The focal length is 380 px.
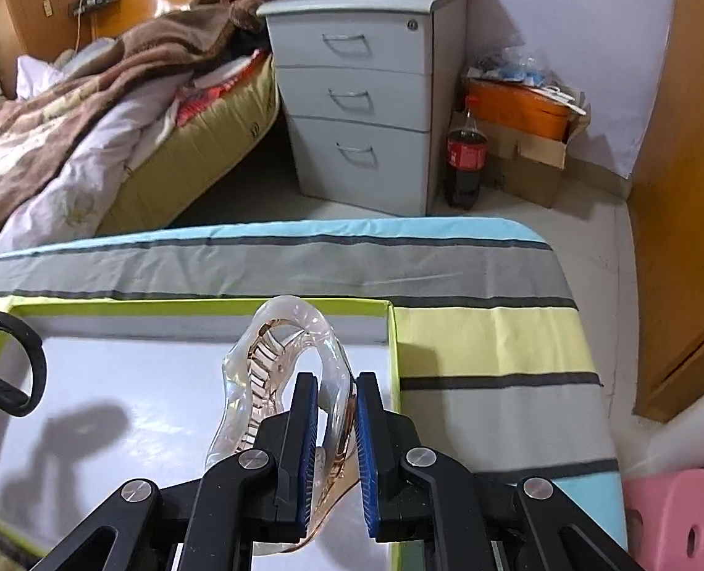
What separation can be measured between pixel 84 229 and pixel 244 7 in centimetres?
65.6

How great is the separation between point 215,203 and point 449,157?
0.709 metres

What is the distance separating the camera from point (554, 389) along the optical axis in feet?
0.589

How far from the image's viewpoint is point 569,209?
3.359ft

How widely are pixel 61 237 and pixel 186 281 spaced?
41.6 cm

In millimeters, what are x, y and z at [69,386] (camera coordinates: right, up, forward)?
(-184, -66, 192)

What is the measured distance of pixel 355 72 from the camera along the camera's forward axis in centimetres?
75.1

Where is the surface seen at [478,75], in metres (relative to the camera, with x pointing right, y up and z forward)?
(0.365, 0.592, 0.914)

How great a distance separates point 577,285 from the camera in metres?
0.843

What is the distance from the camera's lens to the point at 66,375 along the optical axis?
197mm

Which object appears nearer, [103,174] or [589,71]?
[103,174]

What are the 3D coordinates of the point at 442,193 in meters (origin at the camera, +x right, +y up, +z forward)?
(0.261, 0.262, 1.050)

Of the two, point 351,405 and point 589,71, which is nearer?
point 351,405

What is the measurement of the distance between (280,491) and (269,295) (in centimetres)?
17.5

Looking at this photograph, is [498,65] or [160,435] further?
[498,65]

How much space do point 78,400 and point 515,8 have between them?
4.141ft

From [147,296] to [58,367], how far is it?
86 mm

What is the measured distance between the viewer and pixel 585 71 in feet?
2.787

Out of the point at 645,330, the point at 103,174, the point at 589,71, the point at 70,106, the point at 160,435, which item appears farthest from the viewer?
the point at 589,71

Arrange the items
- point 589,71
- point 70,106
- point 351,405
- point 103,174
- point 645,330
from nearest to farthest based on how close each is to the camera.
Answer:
point 351,405, point 103,174, point 645,330, point 70,106, point 589,71

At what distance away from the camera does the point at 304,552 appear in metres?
0.138

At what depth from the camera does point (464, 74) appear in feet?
3.127

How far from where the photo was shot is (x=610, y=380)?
67.3 centimetres
